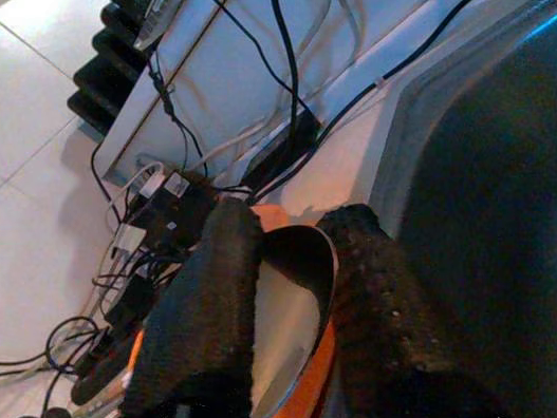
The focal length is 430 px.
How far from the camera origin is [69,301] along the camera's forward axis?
2.473ft

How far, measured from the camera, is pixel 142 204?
725 mm

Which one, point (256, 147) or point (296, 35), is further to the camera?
point (256, 147)

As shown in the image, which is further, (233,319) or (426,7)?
(426,7)

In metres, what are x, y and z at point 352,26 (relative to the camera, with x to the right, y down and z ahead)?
(0.080, -0.198, 0.455)

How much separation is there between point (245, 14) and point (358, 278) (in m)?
0.460

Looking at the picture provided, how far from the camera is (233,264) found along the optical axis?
0.072 meters

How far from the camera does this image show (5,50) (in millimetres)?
828

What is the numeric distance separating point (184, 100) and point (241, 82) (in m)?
0.113

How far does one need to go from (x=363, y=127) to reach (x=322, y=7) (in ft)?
0.435

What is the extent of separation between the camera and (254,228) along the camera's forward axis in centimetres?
8.7

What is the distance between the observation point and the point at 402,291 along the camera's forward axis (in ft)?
0.229

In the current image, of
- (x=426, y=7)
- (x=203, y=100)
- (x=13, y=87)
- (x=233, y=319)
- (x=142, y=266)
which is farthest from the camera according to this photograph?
(x=13, y=87)

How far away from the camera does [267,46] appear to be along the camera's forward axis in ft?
1.610

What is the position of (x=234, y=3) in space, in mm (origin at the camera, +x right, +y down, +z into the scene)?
(-51, -231, 465)

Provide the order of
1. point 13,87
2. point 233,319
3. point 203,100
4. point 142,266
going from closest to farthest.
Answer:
point 233,319 < point 203,100 < point 142,266 < point 13,87

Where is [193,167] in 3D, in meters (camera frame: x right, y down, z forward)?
(-0.148, -0.072, 0.730)

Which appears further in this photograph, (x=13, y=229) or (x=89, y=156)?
(x=89, y=156)

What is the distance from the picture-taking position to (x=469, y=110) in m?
0.340

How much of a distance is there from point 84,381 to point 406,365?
2.179 ft

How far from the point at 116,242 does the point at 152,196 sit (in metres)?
0.106

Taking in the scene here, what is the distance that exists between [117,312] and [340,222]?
1.727ft

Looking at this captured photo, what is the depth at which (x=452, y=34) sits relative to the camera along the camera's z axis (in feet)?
1.313
